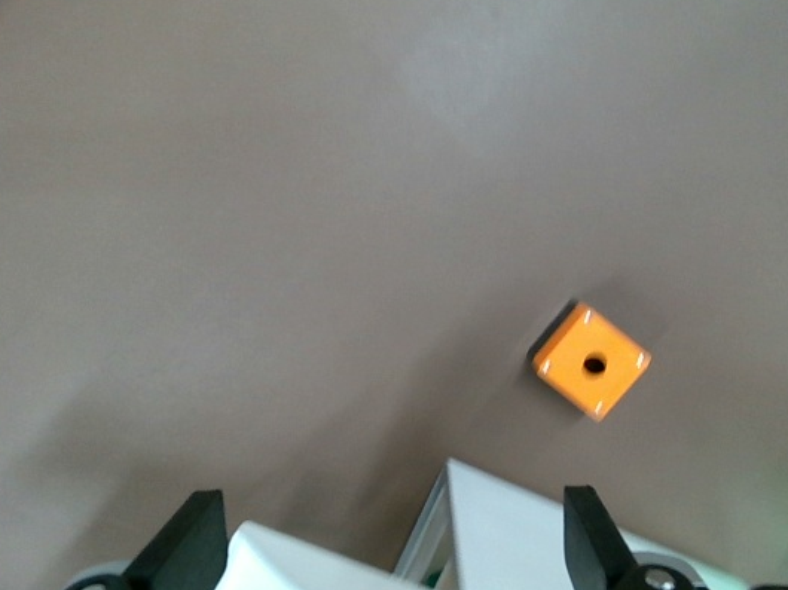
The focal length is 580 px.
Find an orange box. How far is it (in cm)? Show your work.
Pixel: (583, 354)
Opposite edges: (561, 392), (613, 327)
Size in pixels = √((613 - 561)² + (392 - 327)²) = 83 px
Actual size ≈ 7.5 cm
Depth = focal length × actual size / size in pixels = 580 × 7.5 / 83 = 52.4 cm
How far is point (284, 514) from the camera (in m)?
0.61
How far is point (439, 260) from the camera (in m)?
0.57
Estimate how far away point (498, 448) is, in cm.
59.8
